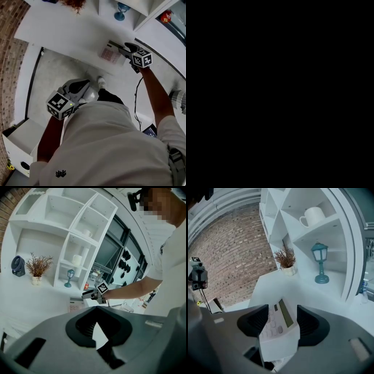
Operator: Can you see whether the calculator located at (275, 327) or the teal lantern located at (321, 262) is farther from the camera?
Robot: teal lantern
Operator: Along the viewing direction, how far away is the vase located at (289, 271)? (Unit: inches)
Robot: 18.6
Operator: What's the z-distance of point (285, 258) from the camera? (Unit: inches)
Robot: 16.6
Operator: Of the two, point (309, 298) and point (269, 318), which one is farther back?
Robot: point (309, 298)
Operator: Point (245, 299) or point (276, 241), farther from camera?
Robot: point (245, 299)
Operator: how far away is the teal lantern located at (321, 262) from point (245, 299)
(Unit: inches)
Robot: 58.6
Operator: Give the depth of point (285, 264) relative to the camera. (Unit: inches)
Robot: 17.8
